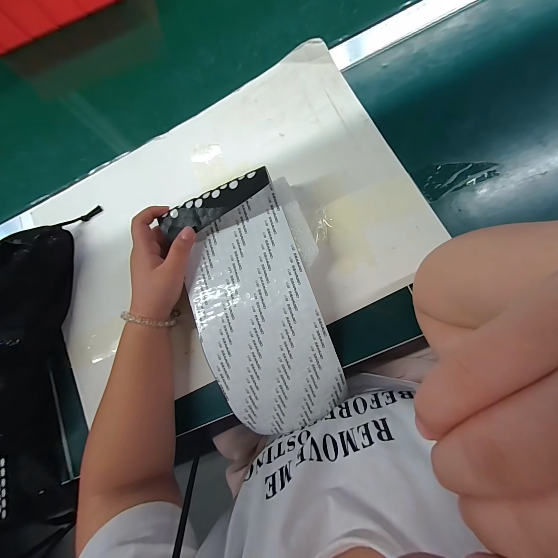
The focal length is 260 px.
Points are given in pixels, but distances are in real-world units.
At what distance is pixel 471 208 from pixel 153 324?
379 mm

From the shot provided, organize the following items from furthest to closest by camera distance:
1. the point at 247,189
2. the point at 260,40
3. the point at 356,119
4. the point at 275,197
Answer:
the point at 260,40
the point at 356,119
the point at 275,197
the point at 247,189

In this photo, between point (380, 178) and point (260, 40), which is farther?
point (260, 40)

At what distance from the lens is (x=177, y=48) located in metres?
0.64

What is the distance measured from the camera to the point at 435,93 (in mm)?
326

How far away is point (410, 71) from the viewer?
33.3 cm

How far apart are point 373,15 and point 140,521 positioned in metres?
0.65

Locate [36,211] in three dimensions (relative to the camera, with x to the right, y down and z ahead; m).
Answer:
(-0.356, -0.100, 0.383)

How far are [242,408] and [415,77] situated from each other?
46.2cm

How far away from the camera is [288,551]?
0.18 meters

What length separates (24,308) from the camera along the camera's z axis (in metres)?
0.34

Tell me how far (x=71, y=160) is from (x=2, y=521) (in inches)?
58.30

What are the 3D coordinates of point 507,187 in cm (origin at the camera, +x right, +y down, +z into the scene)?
(26.1, -10.4, 29.7)

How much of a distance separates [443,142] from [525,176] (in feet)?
0.32

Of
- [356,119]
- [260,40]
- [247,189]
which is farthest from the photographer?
[260,40]

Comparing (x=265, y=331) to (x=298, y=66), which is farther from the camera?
(x=298, y=66)

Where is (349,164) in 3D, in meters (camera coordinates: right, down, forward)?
(0.089, -0.144, 0.330)

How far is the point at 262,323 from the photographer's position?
278mm

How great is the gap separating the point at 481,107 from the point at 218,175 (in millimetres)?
334

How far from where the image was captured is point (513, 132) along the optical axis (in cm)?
30.1

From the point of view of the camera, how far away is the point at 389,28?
13.80 inches

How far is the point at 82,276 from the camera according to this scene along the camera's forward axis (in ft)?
1.23
